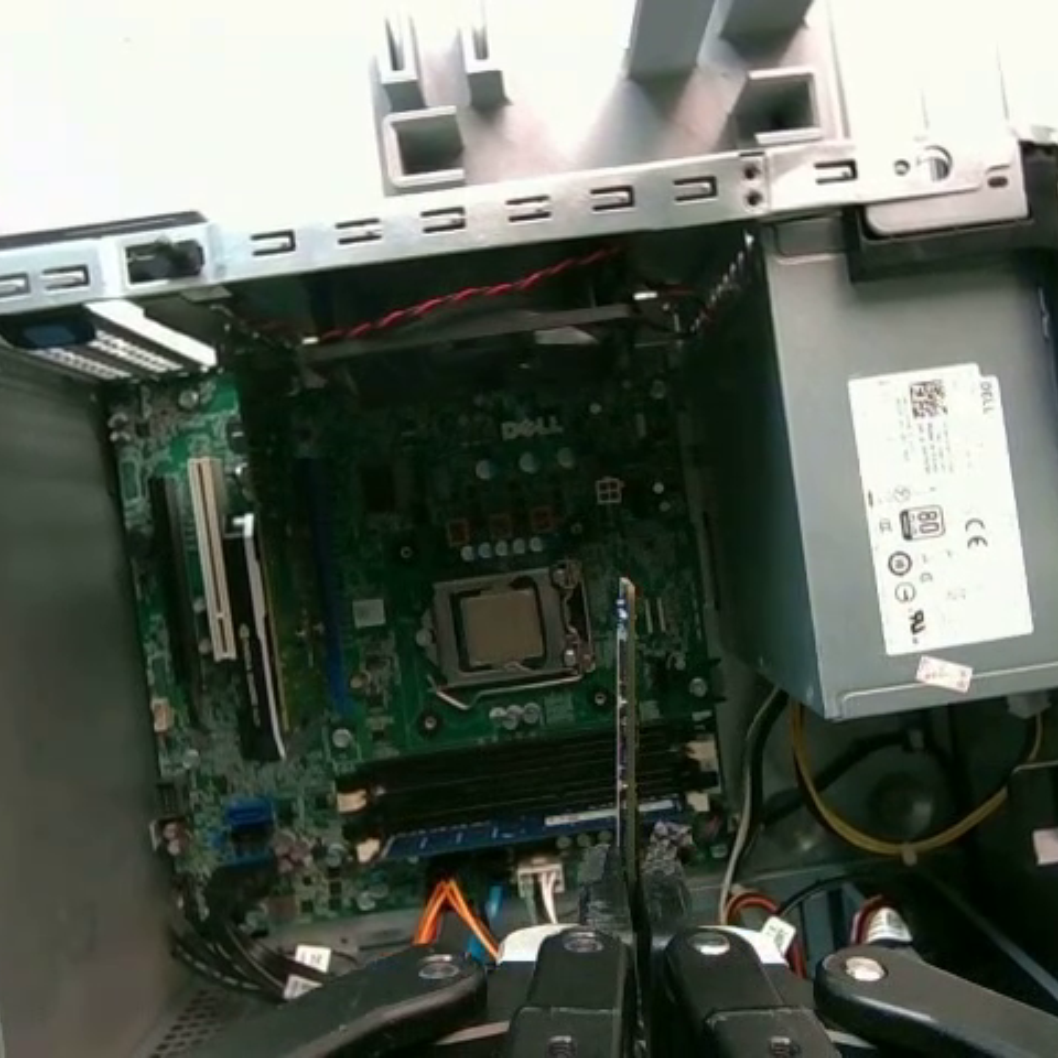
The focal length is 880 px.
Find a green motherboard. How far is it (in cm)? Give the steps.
Location: (397, 600)
Edges: (146, 654), (704, 588)
Apparent size = sqrt((704 - 146)^2 + (654 - 588)^2) = 562 px
Actual size: about 24.4 cm
Depth = focal length * actual size / apparent size = 880 * 24.4 / 562 = 38.2 cm
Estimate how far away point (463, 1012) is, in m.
0.105
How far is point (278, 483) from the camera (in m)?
0.334
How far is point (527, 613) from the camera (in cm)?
37.7
